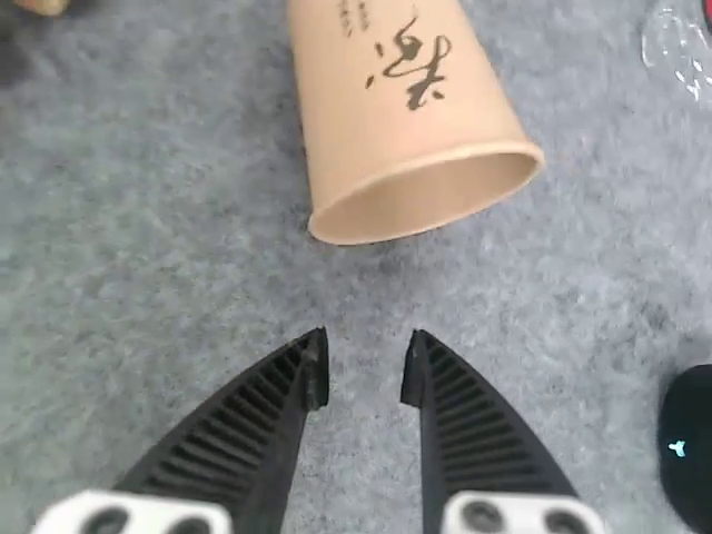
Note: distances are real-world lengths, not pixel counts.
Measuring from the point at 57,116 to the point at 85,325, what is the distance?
0.232ft

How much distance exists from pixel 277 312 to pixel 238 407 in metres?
0.08

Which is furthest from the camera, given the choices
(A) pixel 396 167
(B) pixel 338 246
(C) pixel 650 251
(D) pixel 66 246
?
(C) pixel 650 251

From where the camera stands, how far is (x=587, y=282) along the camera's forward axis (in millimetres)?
228

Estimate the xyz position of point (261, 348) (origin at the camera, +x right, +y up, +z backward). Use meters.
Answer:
(-0.037, -0.029, -0.177)

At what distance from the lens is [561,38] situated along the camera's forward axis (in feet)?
0.80

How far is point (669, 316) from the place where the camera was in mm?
242

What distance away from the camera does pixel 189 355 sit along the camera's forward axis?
0.17 m

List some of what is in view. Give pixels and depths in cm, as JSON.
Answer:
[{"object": "toppled cup", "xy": [401, 124], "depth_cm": 12.9}]

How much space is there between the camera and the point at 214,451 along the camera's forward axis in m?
0.09

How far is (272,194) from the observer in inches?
7.35

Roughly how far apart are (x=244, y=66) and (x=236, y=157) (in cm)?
3.7

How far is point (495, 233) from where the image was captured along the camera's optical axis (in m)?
0.22

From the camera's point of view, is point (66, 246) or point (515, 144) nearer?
point (515, 144)

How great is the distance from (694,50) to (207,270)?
27.9cm

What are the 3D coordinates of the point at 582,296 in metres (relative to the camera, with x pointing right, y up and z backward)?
(0.097, -0.013, -0.226)

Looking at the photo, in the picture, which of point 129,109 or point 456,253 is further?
point 456,253

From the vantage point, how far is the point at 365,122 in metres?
0.13
